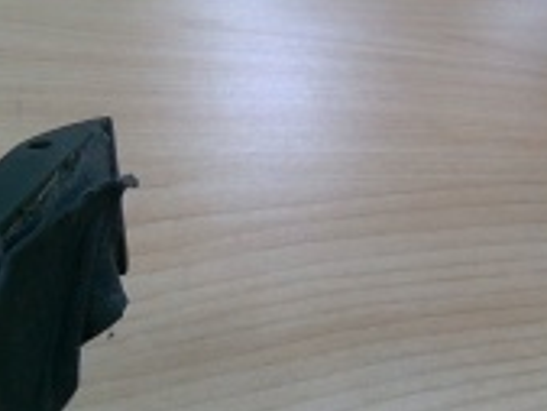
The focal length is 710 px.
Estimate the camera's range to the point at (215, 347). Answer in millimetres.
172 millimetres
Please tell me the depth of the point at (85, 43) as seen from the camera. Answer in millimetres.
259 millimetres
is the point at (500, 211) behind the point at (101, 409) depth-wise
yep
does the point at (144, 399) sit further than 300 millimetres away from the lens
nope
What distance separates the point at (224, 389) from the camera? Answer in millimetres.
165 millimetres
